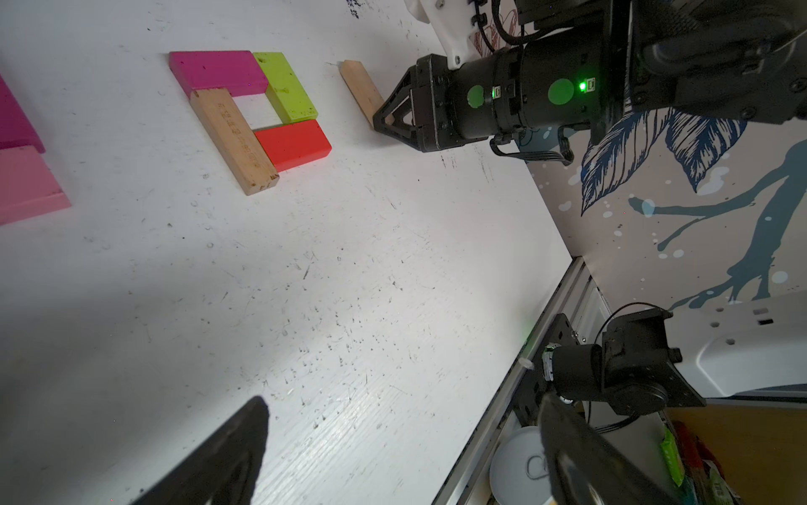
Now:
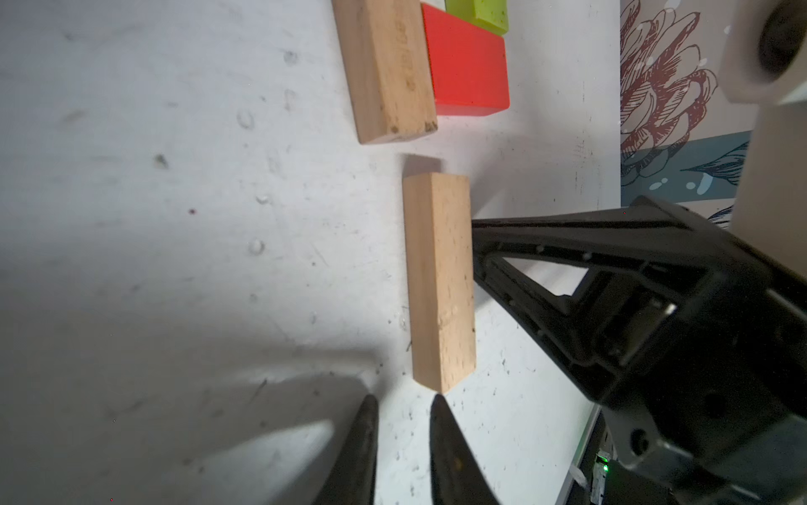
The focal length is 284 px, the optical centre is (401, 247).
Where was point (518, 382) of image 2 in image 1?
[418, 296]
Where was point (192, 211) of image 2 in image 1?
[183, 237]
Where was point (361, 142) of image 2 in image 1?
[247, 195]
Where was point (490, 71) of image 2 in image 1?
[309, 138]
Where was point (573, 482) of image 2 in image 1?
[528, 371]
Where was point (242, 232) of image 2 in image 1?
[202, 241]
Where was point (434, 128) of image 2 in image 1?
[276, 176]
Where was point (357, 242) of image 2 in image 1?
[257, 234]
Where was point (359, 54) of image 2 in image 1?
[231, 163]
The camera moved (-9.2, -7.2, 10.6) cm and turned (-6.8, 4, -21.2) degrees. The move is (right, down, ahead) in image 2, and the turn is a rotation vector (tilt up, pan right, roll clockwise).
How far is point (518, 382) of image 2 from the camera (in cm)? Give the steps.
In image 1: (418, 296)
Lens distortion: small, but non-square pixels can throw off triangulation
Estimated depth: about 18.8 cm
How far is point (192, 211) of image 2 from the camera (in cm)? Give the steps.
In image 1: (183, 237)
Lens distortion: small
Corrected for the turn = (183, 237) rotated by (6.8, -4, 21.2) degrees = (170, 113)
Parallax in y = 113 - 211 = -98 px
Pixels from centre = 113 - 247 = -134 px
Depth = (focal length * move down - pixels from centre * move ahead) / parallax = (284 * (-7.2) - (-134) * 10.6) / (-98) = (-2044.8 - (-1420.4)) / (-98) = -624.4 / (-98) = 6.4 cm
